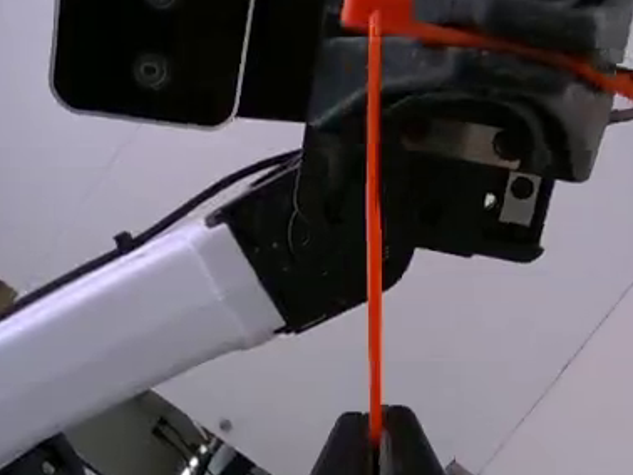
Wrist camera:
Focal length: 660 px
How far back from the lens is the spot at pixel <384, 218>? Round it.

About 0.16 m.

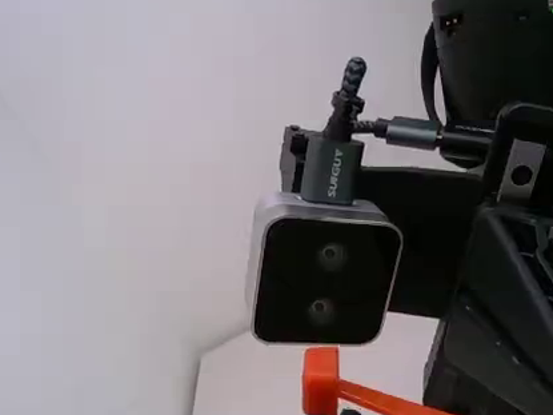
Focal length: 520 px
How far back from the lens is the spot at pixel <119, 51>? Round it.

About 0.85 m.

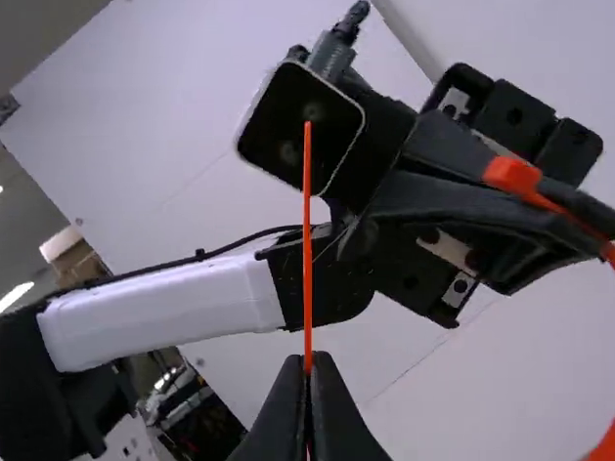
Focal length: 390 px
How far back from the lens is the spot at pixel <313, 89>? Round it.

About 0.14 m.

